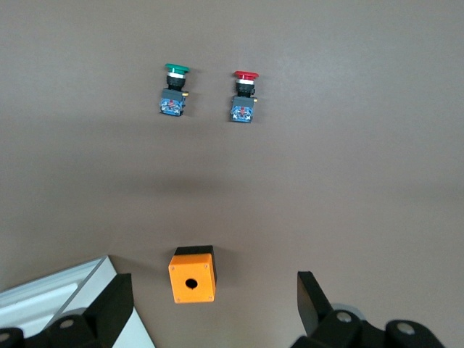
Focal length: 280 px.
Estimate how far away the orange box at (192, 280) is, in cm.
49.9
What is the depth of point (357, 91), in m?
0.453
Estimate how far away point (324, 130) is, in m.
0.473
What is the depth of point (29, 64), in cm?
46.4
